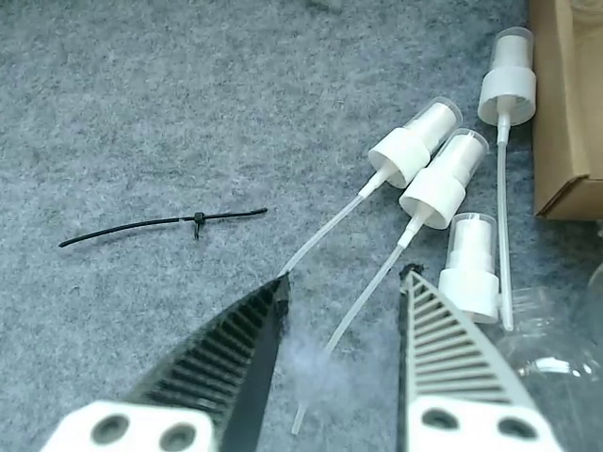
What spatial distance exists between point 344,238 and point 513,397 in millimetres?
120

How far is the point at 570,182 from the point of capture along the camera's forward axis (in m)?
0.146

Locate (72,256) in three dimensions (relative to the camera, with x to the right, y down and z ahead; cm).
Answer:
(-12.0, 1.6, 22.3)

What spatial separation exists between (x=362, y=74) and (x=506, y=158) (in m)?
0.083

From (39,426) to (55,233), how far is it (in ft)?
0.314

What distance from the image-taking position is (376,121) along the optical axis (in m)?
0.212

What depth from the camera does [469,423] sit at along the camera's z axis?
7.3 cm

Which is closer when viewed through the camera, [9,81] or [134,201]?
[134,201]

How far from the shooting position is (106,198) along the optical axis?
230 mm

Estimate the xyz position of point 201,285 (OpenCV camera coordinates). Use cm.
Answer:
(-4.8, 2.9, 20.4)

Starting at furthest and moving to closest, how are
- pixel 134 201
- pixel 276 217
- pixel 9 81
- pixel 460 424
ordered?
pixel 9 81, pixel 134 201, pixel 276 217, pixel 460 424

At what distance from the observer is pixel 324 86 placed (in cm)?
22.4

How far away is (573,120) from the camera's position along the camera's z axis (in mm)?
149

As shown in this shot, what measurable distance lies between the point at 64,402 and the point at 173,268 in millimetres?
79

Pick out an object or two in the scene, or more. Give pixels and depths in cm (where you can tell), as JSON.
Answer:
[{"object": "loose spray tops", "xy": [448, 180], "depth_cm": 17.6}, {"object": "box", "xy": [561, 113], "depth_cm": 15.5}, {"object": "black cable tie", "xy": [199, 217]}]

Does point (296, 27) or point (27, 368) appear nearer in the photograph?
point (27, 368)

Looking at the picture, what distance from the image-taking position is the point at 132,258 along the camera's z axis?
0.216 meters

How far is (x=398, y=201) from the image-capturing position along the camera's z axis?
19.6cm
